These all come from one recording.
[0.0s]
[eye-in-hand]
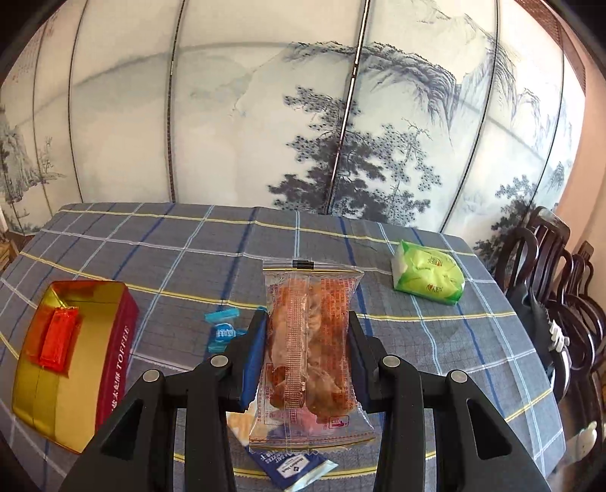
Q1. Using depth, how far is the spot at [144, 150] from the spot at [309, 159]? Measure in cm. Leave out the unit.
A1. 52.2

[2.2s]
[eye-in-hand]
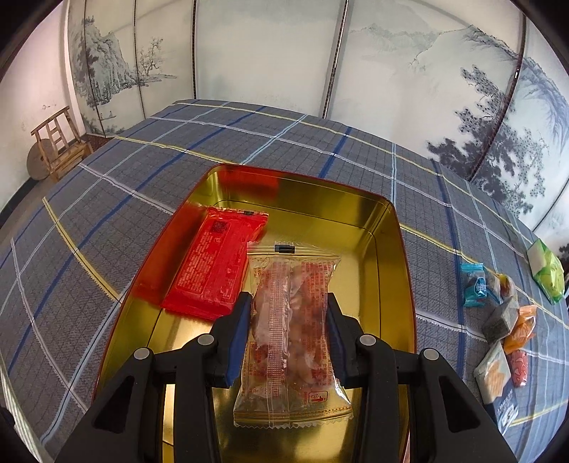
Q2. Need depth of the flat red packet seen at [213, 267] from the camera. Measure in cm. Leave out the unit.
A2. 16.6

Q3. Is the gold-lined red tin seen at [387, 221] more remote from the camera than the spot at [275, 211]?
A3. no

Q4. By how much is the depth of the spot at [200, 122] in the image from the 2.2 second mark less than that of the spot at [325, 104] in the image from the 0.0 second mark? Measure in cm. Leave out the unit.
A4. 12.9

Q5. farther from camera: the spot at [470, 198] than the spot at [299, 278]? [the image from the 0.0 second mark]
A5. yes

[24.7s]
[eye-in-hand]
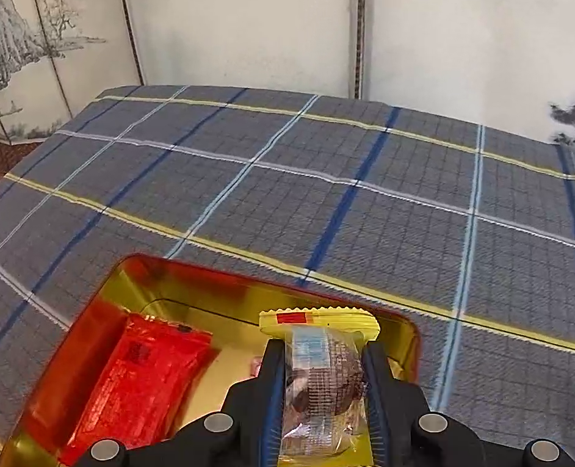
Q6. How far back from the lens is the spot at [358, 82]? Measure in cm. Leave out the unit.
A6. 58.6

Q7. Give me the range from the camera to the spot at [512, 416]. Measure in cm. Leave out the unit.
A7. 16.7

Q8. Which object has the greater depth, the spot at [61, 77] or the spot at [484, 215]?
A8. spot at [61, 77]

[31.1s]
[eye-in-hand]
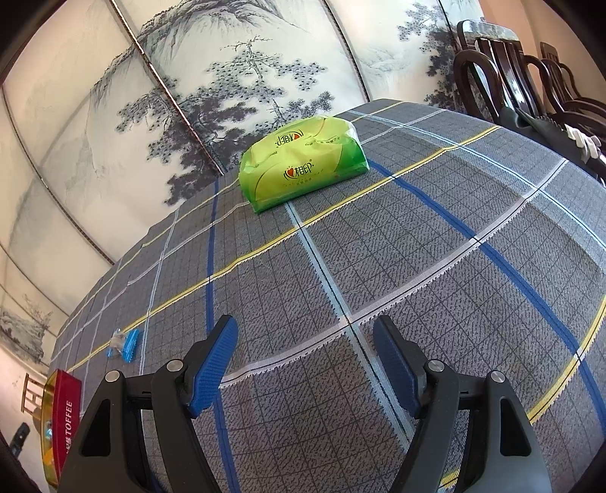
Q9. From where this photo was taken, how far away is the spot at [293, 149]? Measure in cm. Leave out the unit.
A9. 22.5

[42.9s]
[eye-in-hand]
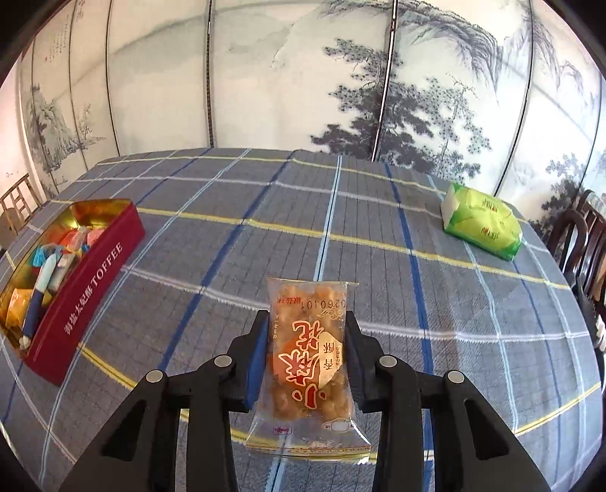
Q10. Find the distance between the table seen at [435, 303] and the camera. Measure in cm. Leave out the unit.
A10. 20.7

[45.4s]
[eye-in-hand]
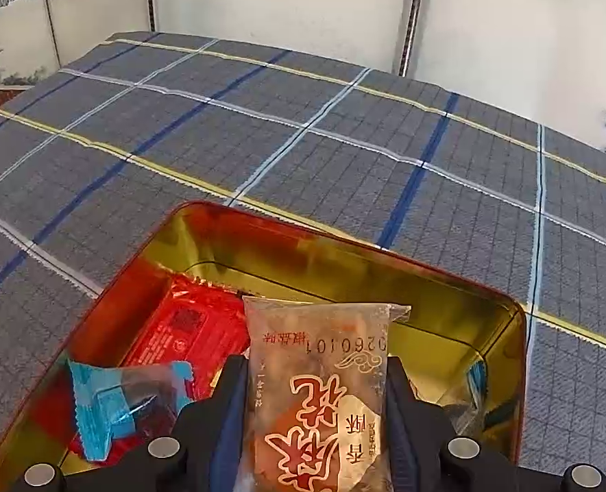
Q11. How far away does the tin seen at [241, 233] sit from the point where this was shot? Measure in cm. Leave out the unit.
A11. 20.8

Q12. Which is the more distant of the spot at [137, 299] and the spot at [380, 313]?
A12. spot at [137, 299]

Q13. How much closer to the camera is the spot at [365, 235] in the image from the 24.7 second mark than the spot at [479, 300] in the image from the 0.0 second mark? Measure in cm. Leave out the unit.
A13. 11.7

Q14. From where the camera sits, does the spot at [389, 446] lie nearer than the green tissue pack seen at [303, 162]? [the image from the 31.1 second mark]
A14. yes

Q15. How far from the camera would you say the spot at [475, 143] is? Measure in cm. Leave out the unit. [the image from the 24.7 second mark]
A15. 37.0

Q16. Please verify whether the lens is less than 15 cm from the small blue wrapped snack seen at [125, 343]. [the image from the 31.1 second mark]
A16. no

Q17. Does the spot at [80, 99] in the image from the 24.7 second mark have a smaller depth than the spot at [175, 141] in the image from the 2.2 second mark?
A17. no

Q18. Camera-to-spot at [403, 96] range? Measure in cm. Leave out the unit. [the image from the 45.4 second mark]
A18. 41.8

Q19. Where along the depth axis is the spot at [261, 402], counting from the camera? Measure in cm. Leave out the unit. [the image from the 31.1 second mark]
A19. 11.9

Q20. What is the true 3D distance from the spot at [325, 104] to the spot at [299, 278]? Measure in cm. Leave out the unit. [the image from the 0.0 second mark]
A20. 55.9

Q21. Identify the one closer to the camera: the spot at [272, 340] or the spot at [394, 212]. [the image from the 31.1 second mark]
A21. spot at [272, 340]

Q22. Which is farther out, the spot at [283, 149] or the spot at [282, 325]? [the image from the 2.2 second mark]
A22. spot at [283, 149]

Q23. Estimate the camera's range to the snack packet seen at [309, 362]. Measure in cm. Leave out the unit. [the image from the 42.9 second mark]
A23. 9.4

